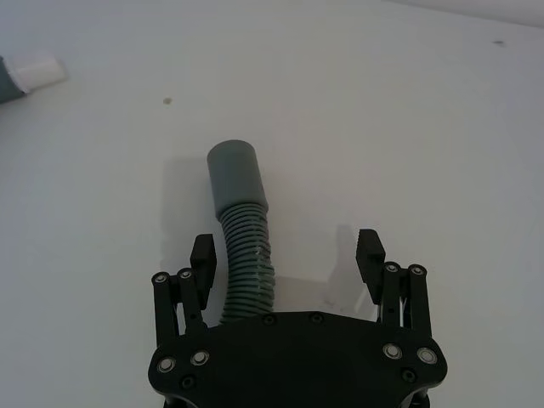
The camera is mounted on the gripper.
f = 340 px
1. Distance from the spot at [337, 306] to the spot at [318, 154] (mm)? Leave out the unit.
101
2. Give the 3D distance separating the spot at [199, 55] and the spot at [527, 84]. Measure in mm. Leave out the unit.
267
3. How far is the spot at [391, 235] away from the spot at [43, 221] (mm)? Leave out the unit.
198
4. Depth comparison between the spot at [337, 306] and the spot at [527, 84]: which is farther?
spot at [527, 84]
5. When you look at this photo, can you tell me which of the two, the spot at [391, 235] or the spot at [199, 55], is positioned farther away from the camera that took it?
spot at [199, 55]
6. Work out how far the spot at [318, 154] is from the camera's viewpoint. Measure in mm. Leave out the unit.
224
